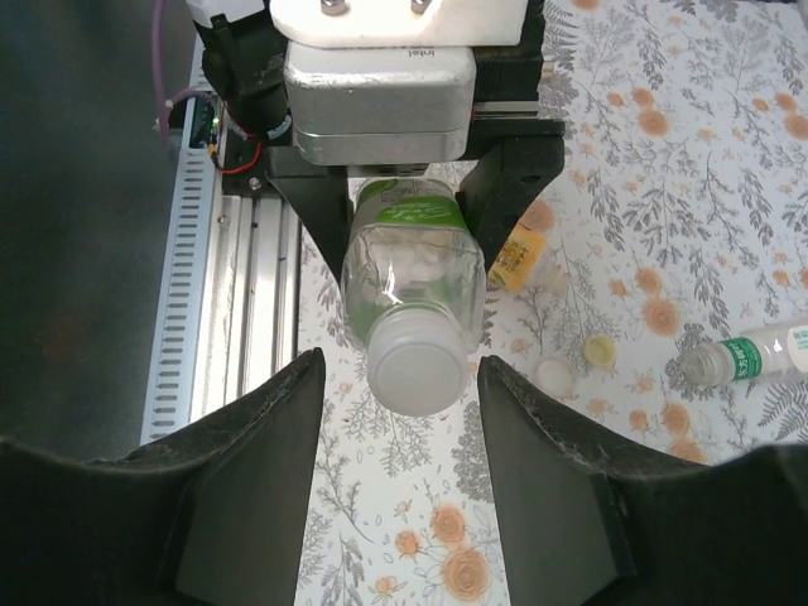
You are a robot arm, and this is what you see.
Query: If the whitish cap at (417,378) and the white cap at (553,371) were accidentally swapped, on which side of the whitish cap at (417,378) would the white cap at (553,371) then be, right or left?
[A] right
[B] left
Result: B
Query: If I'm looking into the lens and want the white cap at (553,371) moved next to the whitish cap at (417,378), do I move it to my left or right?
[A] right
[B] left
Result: A
